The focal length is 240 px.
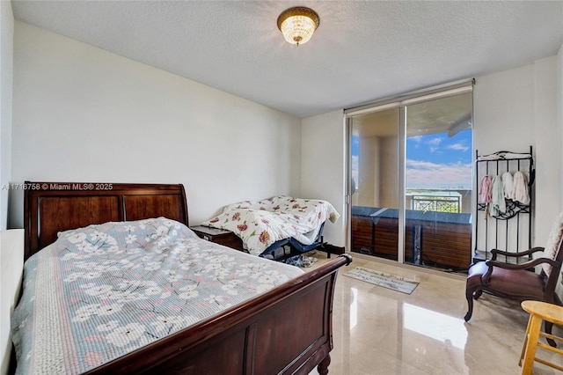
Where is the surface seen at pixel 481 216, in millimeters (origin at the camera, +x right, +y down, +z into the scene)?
(2478, 354, 2951)

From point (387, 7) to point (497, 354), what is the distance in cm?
269

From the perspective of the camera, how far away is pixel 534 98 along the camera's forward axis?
2.62 meters

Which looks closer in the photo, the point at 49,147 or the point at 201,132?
the point at 49,147

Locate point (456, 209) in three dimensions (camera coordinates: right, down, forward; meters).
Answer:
(2.44, 0.31, 3.33)

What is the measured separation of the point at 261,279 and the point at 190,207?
6.85ft

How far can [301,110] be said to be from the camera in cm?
439

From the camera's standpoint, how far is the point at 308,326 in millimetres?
1382

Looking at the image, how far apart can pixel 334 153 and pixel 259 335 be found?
3672 millimetres

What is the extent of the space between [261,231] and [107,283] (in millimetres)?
1615

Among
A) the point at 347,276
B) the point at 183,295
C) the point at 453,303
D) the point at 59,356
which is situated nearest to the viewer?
the point at 59,356

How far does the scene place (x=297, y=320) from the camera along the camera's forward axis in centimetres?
129

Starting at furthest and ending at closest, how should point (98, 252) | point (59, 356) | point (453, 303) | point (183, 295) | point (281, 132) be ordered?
point (281, 132) > point (453, 303) > point (98, 252) > point (183, 295) > point (59, 356)

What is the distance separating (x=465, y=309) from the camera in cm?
237

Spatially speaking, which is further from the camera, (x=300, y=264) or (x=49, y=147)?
(x=300, y=264)

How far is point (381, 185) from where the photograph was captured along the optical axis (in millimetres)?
3932

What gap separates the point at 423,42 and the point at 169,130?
2.89m

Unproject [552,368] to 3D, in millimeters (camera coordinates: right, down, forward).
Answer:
(1788, 1195, 1575)

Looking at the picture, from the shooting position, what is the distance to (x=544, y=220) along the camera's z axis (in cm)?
251

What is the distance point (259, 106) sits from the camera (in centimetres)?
409

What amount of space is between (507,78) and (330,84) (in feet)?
6.69

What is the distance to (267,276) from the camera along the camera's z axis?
1434 mm
